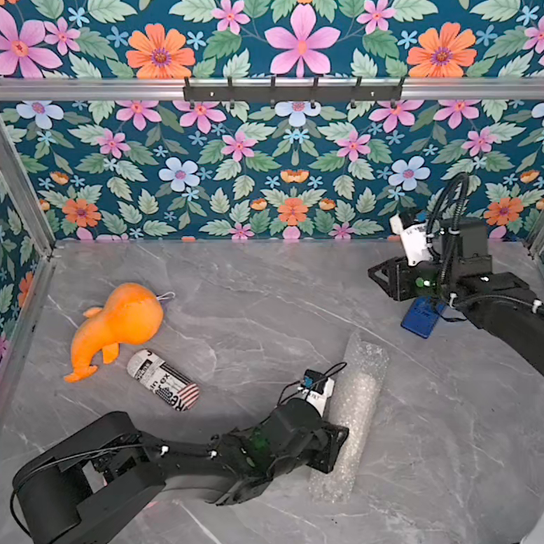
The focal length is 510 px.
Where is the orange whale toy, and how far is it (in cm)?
(134, 316), 101.2 cm
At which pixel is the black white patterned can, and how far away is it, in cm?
(155, 374), 96.7 cm
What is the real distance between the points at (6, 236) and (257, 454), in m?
0.767
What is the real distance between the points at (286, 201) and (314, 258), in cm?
15.1
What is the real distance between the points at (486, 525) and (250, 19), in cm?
92.2
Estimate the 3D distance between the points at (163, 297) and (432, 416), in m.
0.576
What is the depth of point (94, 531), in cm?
45.1
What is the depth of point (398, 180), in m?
1.137
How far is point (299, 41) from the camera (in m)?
0.895
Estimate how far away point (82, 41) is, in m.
0.894
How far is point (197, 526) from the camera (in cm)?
83.1
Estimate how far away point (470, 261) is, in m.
0.727
